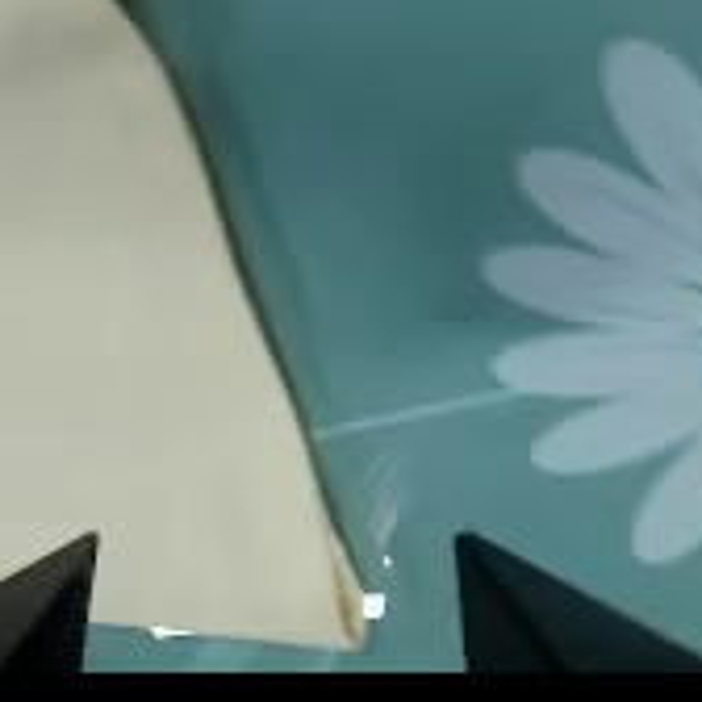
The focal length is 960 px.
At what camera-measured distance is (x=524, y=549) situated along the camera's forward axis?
0.790 ft

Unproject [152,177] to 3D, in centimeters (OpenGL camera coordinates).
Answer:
(-4.9, 4.3, -23.3)

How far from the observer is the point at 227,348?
0.814 feet

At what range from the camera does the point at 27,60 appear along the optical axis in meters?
0.232

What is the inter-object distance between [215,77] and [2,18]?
0.059 m

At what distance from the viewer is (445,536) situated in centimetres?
25.0

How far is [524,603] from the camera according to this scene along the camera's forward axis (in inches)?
6.33

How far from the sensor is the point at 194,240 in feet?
0.776

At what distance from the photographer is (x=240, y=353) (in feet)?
0.811

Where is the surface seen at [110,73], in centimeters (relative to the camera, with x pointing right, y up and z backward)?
(-5.7, 6.6, -22.4)

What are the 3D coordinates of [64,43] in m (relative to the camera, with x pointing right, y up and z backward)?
(-0.068, 0.073, -0.225)

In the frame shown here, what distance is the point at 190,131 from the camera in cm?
22.4

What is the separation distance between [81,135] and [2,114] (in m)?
0.024

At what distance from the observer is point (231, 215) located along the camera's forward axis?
23.1cm

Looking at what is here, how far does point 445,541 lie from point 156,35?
143mm
